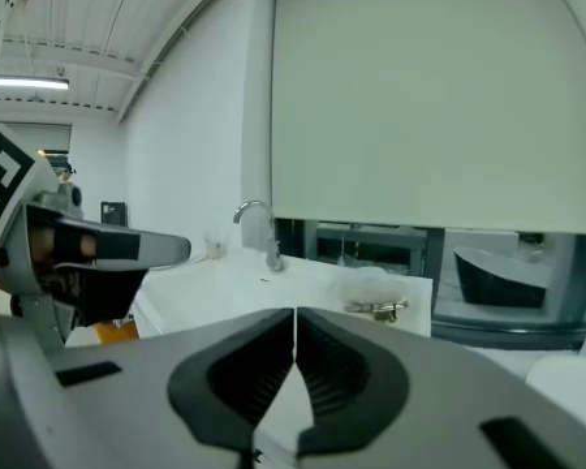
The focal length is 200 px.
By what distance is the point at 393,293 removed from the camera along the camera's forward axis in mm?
416

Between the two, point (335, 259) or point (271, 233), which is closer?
point (271, 233)

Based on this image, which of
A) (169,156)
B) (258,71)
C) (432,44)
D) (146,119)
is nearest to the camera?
(432,44)

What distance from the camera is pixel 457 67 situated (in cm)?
41.2

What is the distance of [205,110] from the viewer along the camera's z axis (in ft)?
3.184

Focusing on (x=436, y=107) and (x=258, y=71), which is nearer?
(x=436, y=107)

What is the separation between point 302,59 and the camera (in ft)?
2.458

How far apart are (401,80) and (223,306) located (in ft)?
3.451

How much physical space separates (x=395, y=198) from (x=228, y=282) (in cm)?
70.8

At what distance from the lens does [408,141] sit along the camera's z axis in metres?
0.591

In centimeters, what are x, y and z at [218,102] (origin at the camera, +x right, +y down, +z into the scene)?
(-42.0, -71.3, 89.2)

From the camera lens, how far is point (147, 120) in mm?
1675

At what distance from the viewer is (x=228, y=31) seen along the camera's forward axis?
2.590ft

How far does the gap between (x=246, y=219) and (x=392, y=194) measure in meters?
0.652

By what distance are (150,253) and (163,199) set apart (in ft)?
5.489

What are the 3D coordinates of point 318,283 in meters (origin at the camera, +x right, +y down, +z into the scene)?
(0.080, 0.156, 0.620)

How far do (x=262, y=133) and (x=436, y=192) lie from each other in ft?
2.734

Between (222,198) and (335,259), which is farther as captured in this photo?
(335,259)

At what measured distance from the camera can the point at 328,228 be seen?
1470 mm

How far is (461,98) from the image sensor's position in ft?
1.452

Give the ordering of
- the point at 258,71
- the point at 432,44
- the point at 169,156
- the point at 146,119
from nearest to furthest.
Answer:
the point at 432,44
the point at 258,71
the point at 169,156
the point at 146,119

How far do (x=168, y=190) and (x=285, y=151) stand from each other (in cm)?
105.3

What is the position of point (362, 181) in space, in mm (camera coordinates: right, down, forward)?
(274, -203, 721)
